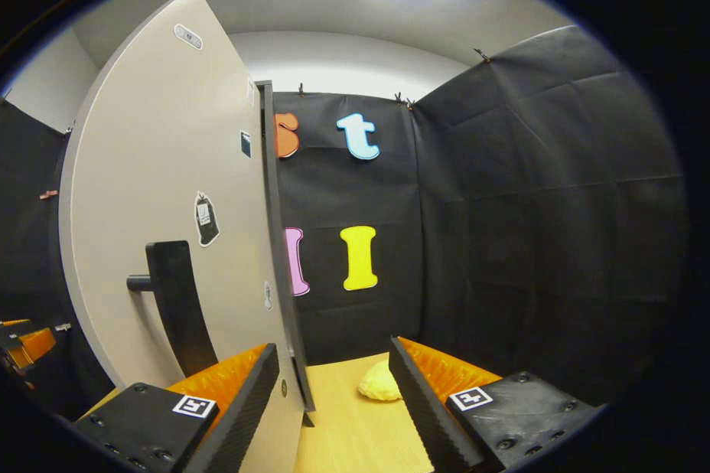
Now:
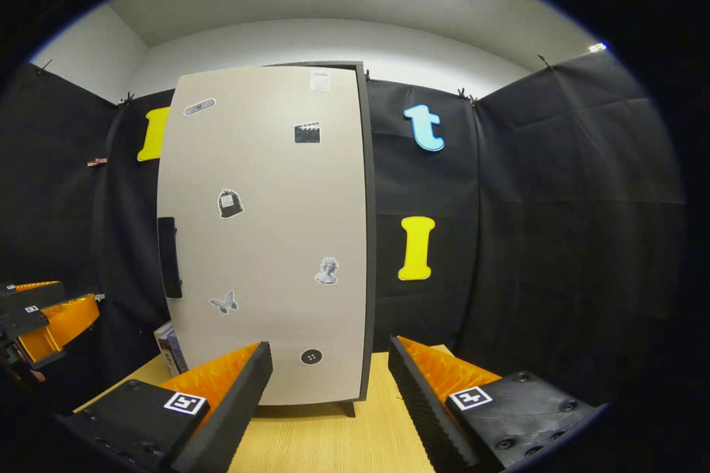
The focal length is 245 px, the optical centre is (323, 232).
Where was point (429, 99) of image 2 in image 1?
[364, 106]
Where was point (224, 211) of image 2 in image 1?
moved
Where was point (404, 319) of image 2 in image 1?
[359, 328]
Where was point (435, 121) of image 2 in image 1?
[370, 128]
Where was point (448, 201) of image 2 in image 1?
[389, 208]
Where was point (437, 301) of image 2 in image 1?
[389, 308]
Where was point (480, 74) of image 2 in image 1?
[420, 76]
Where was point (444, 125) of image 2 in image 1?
[380, 132]
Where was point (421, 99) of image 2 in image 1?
[355, 108]
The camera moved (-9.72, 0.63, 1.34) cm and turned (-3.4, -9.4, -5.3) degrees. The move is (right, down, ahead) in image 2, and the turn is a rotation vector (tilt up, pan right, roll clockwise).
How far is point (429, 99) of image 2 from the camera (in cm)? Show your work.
Match in image 1: (364, 106)
Lens distortion: too large to triangulate
Estimated depth ≈ 114.5 cm
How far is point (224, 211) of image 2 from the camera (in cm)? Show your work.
Match in image 1: it moved, so can't triangulate
Estimated depth ≈ 38.7 cm
